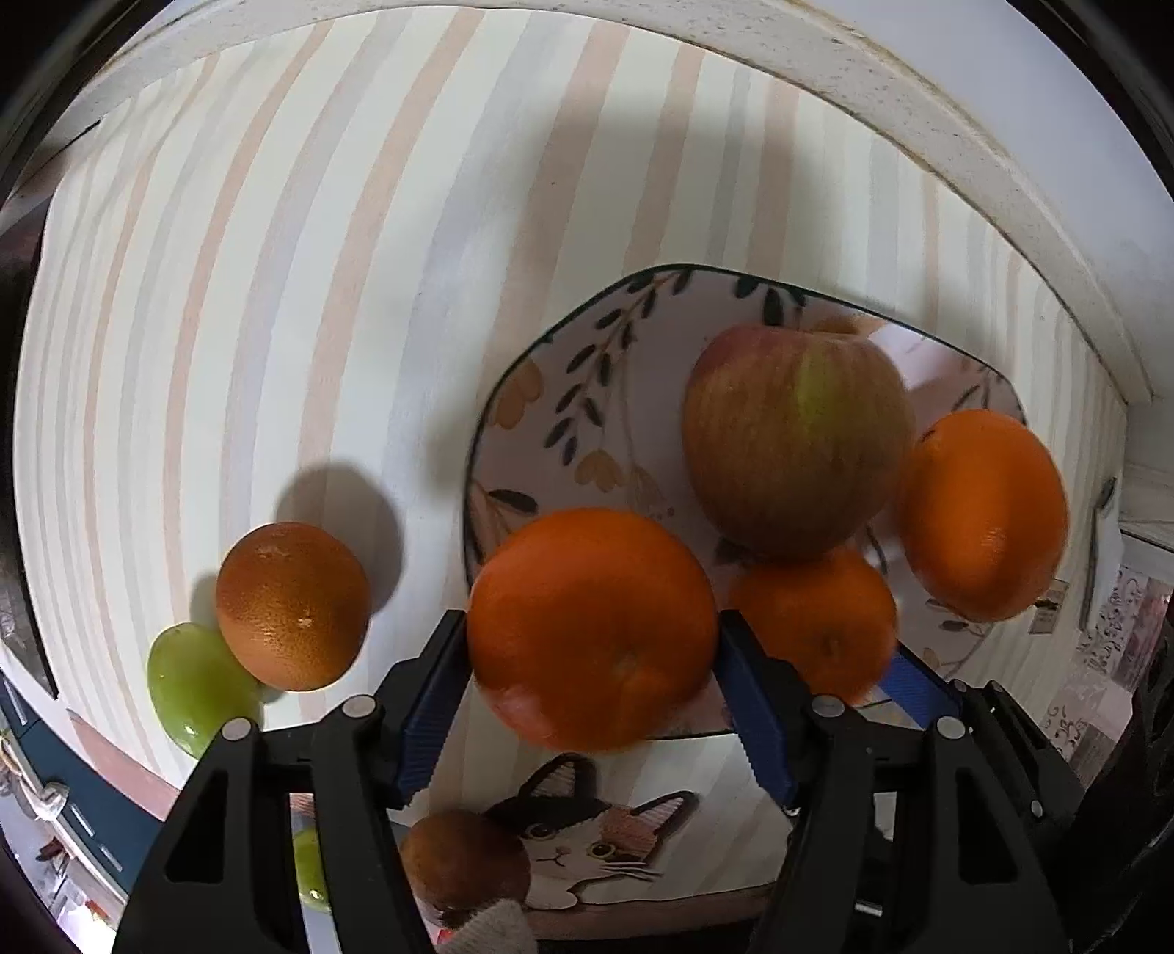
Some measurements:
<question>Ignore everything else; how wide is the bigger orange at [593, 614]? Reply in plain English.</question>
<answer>Maybe 5.7 centimeters.</answer>
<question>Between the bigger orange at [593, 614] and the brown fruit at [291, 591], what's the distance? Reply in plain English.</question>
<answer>Roughly 8.6 centimeters.</answer>
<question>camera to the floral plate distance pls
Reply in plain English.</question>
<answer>The camera is 13.7 centimeters from the floral plate.</answer>
